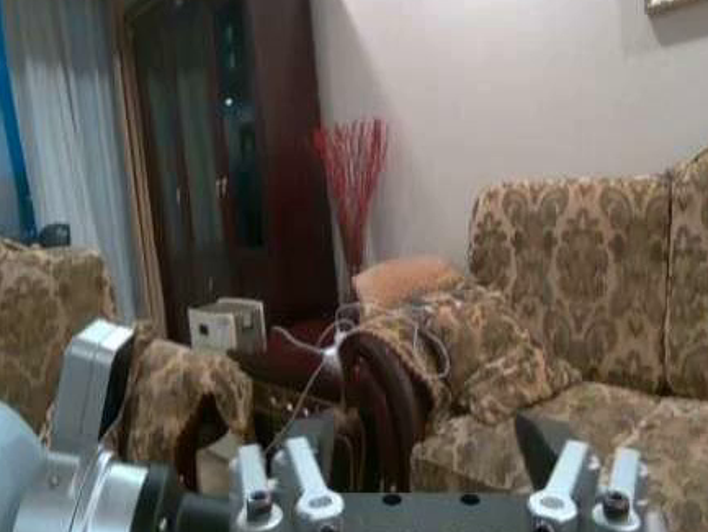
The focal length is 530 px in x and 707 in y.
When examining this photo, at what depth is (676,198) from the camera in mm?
1598

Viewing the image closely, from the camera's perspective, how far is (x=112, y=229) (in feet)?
13.496

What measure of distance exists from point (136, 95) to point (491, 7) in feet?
9.298

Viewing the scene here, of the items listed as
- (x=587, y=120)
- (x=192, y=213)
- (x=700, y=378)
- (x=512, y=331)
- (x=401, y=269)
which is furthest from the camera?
(x=192, y=213)

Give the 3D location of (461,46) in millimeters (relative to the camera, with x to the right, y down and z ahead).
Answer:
(501, -760, 2425)

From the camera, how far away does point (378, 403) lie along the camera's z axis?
5.637 ft

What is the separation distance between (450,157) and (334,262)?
0.988 meters

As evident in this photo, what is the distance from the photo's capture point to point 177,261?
12.678 ft

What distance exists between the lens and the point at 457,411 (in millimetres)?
1675

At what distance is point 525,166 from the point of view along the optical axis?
225.9 cm

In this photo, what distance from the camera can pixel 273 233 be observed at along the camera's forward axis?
295.9 cm

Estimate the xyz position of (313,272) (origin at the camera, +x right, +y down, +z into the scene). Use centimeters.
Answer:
(-23.6, 3.0, 314.6)

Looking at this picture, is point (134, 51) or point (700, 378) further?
point (134, 51)

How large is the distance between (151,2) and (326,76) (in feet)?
4.677

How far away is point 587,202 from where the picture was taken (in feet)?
5.881

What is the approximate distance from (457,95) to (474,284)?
748 mm

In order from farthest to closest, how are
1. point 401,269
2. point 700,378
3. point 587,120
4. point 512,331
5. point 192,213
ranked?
1. point 192,213
2. point 401,269
3. point 587,120
4. point 512,331
5. point 700,378

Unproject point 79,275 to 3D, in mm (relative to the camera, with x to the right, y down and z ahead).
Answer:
(-1028, 28, 2061)

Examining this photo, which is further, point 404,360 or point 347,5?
point 347,5

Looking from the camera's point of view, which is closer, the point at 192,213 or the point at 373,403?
the point at 373,403

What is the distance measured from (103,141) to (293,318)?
204.0cm

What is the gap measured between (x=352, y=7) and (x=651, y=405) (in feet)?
7.041

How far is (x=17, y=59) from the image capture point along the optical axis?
3.734 meters
